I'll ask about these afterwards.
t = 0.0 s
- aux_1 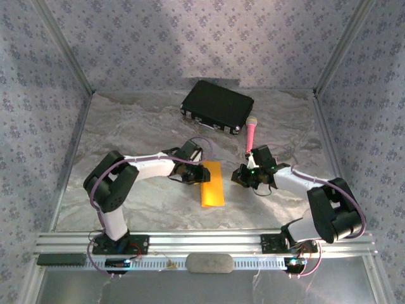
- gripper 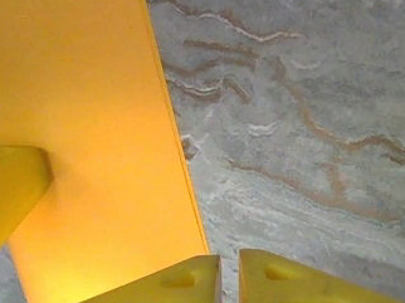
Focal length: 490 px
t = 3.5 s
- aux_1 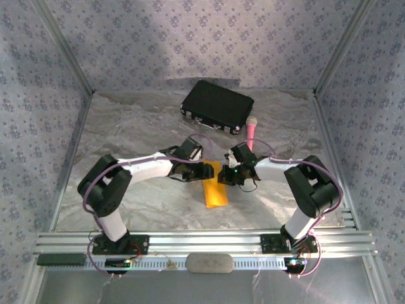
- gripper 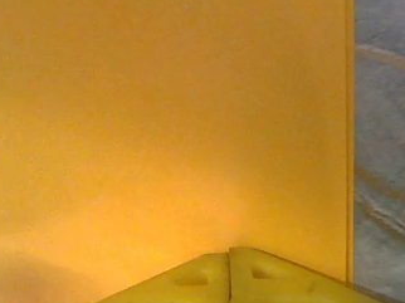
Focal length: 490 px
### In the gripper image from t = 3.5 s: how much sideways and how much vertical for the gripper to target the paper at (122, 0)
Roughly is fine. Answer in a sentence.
In the wrist camera view, aligning the jaws with the paper at (122, 0) takes a move of 20 mm to the left and 48 mm up.

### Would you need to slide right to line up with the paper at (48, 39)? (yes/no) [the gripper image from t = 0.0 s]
no

